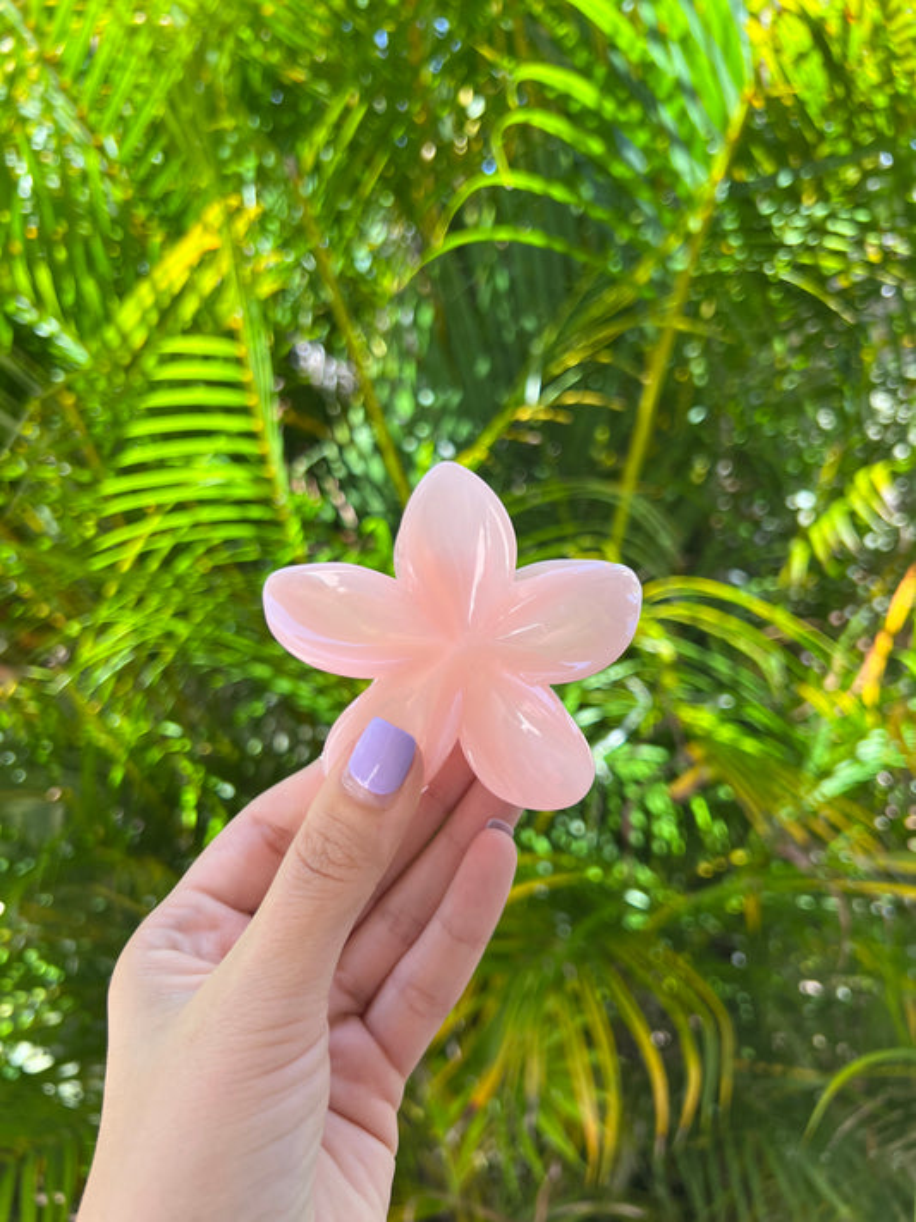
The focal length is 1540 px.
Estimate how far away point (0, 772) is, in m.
0.439
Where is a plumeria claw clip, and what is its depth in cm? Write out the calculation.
Pixel: (464, 641)
Opposite edges: (279, 569), (588, 748)
Apparent size = √((588 − 279)² + (748 − 569)²) = 357 px
Actual size ≈ 7.4 cm
Depth = focal length × actual size ÷ apparent size = 1540 × 7.4 ÷ 357 = 31.9 cm
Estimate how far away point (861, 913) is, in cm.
46.3
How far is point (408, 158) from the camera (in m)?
0.453
